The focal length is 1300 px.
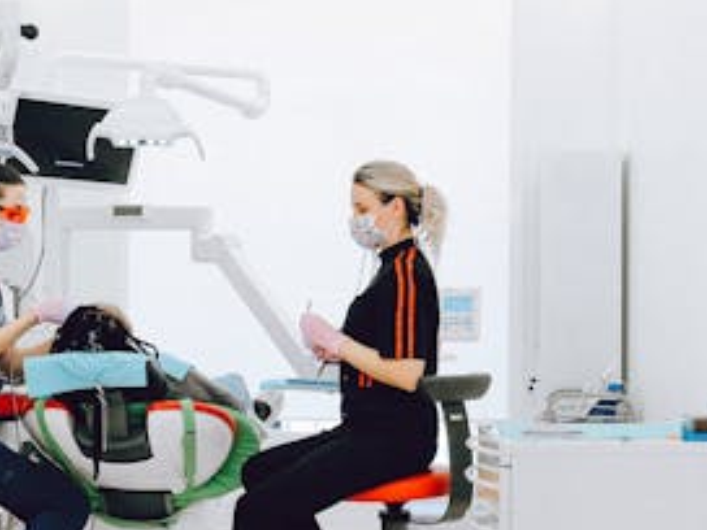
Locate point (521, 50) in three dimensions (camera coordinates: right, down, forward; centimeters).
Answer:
(80, -102, 628)

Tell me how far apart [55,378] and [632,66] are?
2.91 meters

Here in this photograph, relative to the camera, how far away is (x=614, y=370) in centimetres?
573

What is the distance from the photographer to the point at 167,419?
376 centimetres

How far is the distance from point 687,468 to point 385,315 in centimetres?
122

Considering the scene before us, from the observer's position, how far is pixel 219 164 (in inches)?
255

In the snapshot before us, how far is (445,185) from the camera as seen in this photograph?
20.9ft

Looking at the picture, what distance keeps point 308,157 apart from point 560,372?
163cm

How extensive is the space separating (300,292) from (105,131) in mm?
2033

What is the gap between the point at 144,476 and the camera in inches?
149

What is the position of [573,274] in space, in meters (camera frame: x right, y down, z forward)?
(0.97, 0.04, 5.75)

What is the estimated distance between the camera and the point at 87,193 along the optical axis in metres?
6.35

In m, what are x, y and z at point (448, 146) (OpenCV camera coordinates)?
(0.47, -0.57, 6.40)

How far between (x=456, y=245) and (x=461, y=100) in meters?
0.72

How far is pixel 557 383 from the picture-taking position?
19.5 ft

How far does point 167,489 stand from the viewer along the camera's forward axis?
3.82m

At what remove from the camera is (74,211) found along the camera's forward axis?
4.78 m
